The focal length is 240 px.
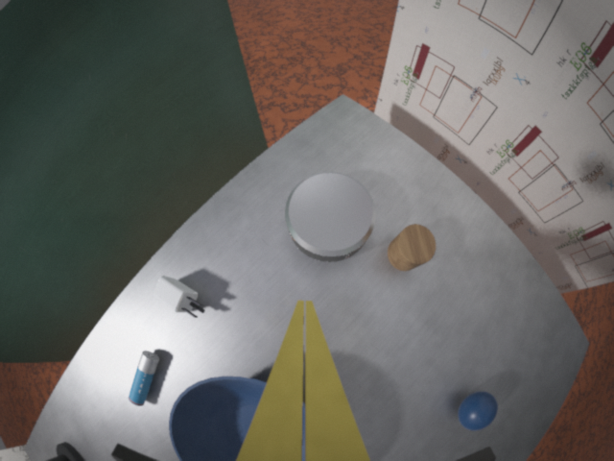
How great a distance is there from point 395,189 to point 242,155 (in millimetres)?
550

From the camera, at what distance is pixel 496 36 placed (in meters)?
0.169

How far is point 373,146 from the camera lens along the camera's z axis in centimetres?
28.1

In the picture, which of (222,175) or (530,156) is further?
(222,175)

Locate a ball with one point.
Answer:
[478, 410]

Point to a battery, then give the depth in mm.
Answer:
[143, 377], 185 mm

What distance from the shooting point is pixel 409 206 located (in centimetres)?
25.4

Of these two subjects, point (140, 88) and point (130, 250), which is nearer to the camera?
point (140, 88)

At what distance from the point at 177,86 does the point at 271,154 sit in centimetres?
29.7

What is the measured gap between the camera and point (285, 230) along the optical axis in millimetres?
251

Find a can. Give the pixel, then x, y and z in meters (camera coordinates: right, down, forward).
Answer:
[330,216], at (0.021, -0.012, 0.216)

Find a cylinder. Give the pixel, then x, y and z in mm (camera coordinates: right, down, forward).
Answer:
[412,248], at (92, 16, 200)

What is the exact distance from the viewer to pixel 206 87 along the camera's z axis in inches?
16.81

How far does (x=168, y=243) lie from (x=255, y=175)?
131mm

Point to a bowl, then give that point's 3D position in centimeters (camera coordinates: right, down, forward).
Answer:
(216, 418), at (-9.2, 19.1, 18.3)

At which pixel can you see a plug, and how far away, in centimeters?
[177,296], 20.1 centimeters

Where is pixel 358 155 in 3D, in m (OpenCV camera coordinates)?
(0.062, -0.090, 0.278)

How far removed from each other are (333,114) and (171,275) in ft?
0.934

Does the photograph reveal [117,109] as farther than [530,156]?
Yes

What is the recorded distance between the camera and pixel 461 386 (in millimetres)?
187

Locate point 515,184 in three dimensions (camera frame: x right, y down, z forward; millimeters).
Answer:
(366, -80, 310)

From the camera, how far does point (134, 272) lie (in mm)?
630

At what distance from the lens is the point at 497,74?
0.212 metres
